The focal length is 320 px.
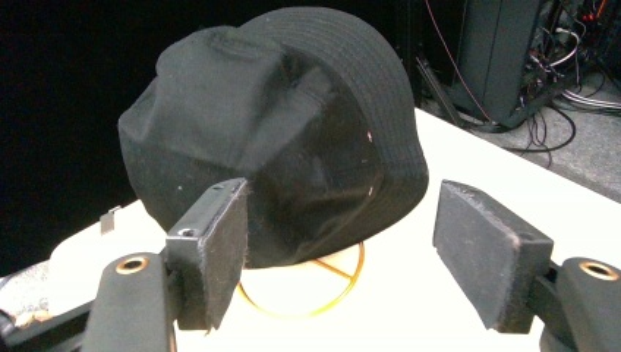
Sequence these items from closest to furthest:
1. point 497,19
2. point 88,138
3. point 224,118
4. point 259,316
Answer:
point 224,118
point 259,316
point 88,138
point 497,19

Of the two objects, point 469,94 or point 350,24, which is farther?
point 469,94

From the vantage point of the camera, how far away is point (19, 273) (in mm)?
1153

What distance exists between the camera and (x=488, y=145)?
0.44 metres

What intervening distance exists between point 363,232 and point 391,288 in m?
0.07

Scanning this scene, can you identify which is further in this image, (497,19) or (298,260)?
(497,19)

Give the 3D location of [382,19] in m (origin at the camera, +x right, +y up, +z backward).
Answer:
(0.295, 0.630, -1.281)

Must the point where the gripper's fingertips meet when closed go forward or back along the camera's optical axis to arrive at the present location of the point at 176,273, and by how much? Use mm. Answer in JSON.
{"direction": "back", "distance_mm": 47}

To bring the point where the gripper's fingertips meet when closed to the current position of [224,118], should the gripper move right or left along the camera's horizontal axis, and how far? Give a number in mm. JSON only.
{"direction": "left", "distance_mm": 57}

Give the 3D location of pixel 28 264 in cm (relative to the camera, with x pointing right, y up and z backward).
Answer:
(-96.5, -30.5, -108.5)

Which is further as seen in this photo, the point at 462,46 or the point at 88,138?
the point at 462,46

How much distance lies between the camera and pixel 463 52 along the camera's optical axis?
4.266 feet

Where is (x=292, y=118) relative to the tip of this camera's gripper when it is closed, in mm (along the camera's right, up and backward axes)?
(-19, 40, -74)

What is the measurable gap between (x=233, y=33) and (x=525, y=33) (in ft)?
4.12

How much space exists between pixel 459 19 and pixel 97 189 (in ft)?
4.79

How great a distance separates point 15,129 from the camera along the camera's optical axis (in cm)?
85.7

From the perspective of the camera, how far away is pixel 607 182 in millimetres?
1116

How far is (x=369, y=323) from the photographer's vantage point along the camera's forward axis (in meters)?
0.31

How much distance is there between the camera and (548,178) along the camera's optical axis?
0.38m

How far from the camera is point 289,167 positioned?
18.6 centimetres

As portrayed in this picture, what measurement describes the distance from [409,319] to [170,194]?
245mm

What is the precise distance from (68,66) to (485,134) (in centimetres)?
153.2

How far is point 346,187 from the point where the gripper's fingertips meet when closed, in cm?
10.6

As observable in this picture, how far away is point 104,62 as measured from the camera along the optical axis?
2.880 feet

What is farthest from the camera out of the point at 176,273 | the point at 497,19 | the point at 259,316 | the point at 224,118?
the point at 497,19

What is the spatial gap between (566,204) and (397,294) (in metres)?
0.22

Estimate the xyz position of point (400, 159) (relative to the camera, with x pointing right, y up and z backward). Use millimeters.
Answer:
(80, 15, -280)
